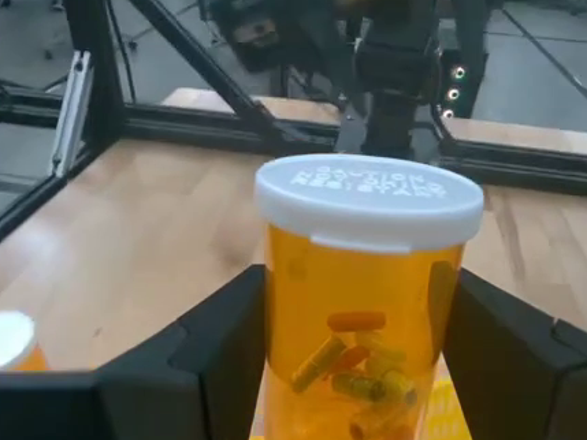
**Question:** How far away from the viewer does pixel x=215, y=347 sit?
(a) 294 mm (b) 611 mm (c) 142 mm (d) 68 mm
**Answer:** d

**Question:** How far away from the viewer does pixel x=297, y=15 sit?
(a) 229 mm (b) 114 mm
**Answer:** a

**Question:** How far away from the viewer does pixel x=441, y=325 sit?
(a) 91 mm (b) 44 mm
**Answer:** a

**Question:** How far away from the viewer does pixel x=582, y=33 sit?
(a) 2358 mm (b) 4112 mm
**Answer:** b

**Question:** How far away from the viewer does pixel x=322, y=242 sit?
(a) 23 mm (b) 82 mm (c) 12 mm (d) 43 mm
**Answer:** b

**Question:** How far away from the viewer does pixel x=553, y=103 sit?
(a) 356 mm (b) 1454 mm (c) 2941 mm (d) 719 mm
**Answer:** c

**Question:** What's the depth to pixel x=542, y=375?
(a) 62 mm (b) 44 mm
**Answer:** a

